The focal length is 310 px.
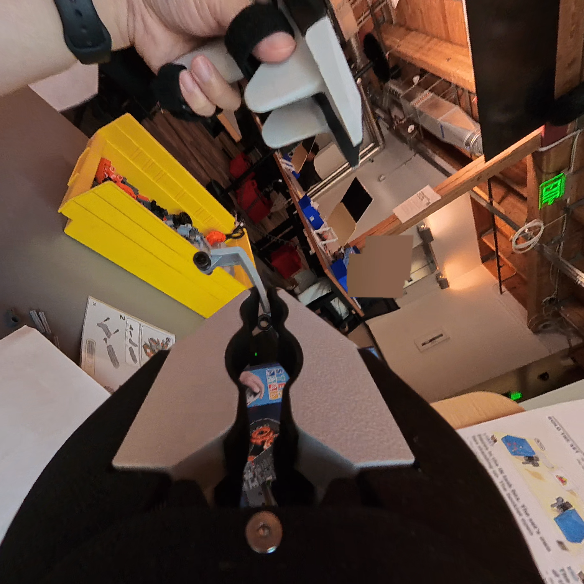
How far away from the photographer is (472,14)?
2.43 metres

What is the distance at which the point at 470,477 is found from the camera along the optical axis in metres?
0.06

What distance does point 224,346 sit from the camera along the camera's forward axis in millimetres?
94

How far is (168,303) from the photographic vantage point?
0.46 metres

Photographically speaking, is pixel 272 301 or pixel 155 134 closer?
pixel 272 301

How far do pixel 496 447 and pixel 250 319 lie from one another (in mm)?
414

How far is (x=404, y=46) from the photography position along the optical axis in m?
5.39

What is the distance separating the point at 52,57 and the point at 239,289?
32.8 cm

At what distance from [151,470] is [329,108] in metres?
0.24

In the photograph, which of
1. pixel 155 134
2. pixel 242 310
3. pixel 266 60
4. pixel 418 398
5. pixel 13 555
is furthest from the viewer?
pixel 155 134

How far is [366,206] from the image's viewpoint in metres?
2.46

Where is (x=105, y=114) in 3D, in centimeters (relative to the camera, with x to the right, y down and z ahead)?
(-114.2, -106.7, 189.1)

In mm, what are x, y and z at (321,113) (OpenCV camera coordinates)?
(19, -124, 231)

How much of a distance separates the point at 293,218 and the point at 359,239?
1.07 meters

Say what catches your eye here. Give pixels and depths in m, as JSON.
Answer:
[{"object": "grey bent beam", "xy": [236, 254], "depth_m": 0.142}, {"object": "booklet", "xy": [124, 339], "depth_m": 0.346}]

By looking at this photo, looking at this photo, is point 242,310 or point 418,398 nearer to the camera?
point 418,398

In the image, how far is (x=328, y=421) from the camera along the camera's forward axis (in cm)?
7.2

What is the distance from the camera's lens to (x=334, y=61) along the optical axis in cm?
18.5
